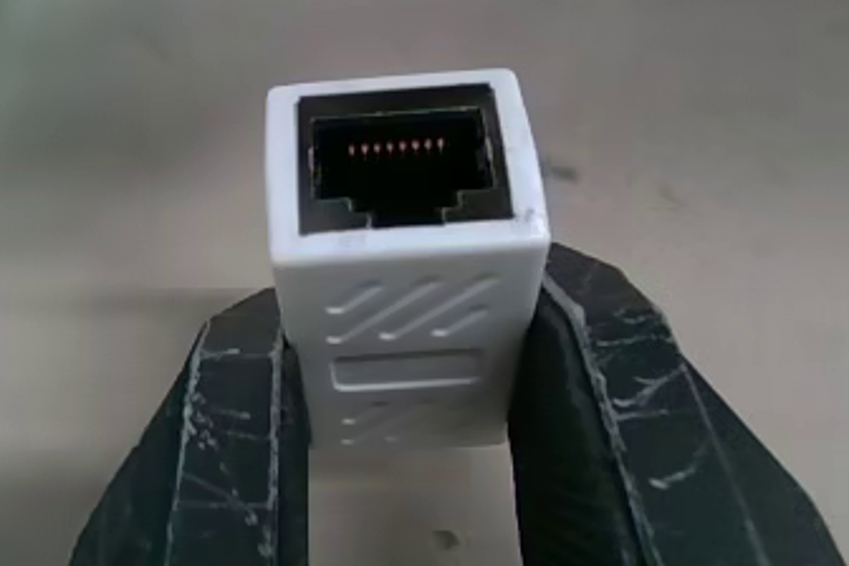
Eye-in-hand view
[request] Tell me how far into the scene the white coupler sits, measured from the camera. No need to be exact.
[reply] ~8 centimetres
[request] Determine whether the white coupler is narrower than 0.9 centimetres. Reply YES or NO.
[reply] NO
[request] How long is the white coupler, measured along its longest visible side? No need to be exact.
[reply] ~3 centimetres
